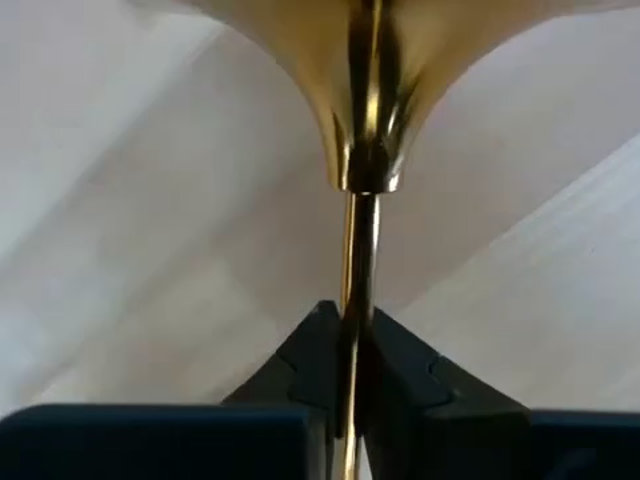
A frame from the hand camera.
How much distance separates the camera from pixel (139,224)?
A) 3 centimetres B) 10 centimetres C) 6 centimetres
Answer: B) 10 centimetres
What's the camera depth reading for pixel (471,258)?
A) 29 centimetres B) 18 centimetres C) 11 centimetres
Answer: C) 11 centimetres
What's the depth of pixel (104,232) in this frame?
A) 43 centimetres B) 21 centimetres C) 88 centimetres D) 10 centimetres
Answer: D) 10 centimetres
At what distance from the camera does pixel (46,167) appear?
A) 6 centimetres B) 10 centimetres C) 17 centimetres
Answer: B) 10 centimetres
